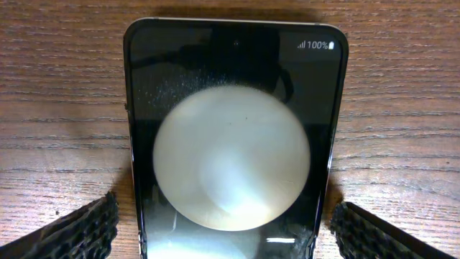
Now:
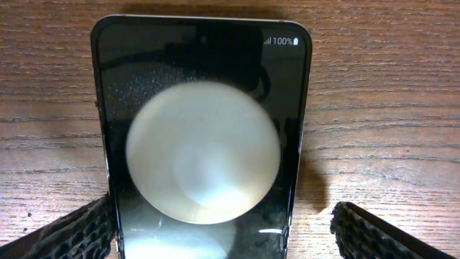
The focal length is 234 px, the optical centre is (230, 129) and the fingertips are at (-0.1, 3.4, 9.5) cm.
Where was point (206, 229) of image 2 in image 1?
[229, 236]
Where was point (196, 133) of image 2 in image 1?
[223, 138]
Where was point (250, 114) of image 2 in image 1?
[280, 120]
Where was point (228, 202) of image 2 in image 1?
[253, 209]
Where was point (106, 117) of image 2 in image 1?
[134, 120]
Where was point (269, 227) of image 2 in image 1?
[295, 237]
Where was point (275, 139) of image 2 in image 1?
[305, 146]
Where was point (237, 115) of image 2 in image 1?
[266, 120]
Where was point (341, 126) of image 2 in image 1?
[374, 134]
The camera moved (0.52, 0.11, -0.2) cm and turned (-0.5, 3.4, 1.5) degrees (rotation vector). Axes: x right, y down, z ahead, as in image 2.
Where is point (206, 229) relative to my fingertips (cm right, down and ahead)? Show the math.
Match in image 1: (229, 236)
Lens distortion: small
Without the rotation = (229, 236) rotated by (0.5, -3.4, -1.5) degrees = (218, 234)
Parallax in x = 218 - 206 = 12 px
Pixels from centre = 218 - 230 = -12 px
Depth = (focal length * move right - pixels from centre * move ahead) / parallax = (234 * 0.52 - (-12) * (-0.2)) / 12 = (121.68 - 2.4) / 12 = 119.28 / 12 = 9.9 cm
Right of the camera = (x - centre x) * depth / focal length = (206 - 230) * 9.9 / 234 = -1.0 cm
Down from the camera = (y - centre y) * depth / focal length = (229 - 129) * 9.9 / 234 = 4.2 cm
Offset = (right, down, depth) - fingertips = (-1.0, 4.2, 9.9) - (-0.1, 3.4, 9.5) = (-0.9, 0.8, 0.4) cm
Between the fingers? maybe
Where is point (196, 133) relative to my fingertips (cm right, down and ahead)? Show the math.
Match in image 1: (223, 138)
Lens distortion: small
Without the rotation = (223, 138) rotated by (0.5, -3.4, -1.5) degrees = (209, 136)
Parallax in x = 209 - 196 = 13 px
Pixels from centre = 209 - 230 = -21 px
Depth = (focal length * move right - pixels from centre * move ahead) / parallax = (234 * 0.52 - (-21) * (-0.2)) / 13 = (121.68 - 4.2) / 13 = 117.48 / 13 = 9.0 cm
Right of the camera = (x - centre x) * depth / focal length = (196 - 230) * 9.0 / 234 = -1.3 cm
Down from the camera = (y - centre y) * depth / focal length = (133 - 129) * 9.0 / 234 = 0.2 cm
Offset = (right, down, depth) - fingertips = (-1.3, 0.2, 9.0) - (-0.1, 3.4, 9.5) = (-1.2, -3.2, -0.5) cm
Between the fingers? no
